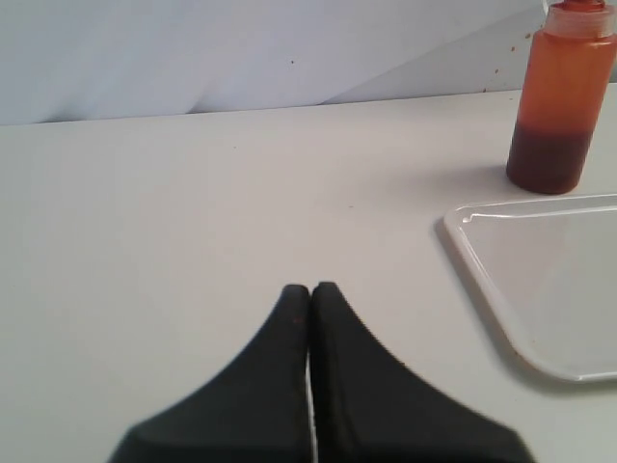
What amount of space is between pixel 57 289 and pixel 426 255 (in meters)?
0.31

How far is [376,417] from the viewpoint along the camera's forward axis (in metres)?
0.06

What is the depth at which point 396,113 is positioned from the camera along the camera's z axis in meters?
0.66

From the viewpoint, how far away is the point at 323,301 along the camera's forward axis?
4.24 inches

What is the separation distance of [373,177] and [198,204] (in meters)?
0.19

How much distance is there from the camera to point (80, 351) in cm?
34.3

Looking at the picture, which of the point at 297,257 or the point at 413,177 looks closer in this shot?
the point at 297,257

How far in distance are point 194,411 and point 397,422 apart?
27 millimetres

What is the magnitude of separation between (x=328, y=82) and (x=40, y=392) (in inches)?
20.26

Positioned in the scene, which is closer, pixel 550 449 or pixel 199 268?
pixel 550 449

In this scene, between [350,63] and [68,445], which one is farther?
[350,63]

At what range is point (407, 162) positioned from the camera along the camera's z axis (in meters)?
0.55

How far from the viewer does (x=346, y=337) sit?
0.294 ft

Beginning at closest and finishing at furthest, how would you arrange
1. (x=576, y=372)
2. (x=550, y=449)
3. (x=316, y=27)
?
(x=550, y=449), (x=576, y=372), (x=316, y=27)

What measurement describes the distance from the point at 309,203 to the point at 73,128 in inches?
15.45

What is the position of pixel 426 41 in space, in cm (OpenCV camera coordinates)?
(16.5, -23.1, 65.6)

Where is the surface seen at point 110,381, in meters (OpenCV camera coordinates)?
(-0.131, 0.114, 0.320)

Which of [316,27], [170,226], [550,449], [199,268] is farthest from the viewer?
[316,27]

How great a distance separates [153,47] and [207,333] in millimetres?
435

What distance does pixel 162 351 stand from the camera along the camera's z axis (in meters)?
0.34

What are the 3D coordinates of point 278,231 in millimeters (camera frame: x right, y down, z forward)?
(-27, 20, 448)

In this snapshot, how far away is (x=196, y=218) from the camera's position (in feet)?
1.55

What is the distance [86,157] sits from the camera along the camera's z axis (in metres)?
0.59
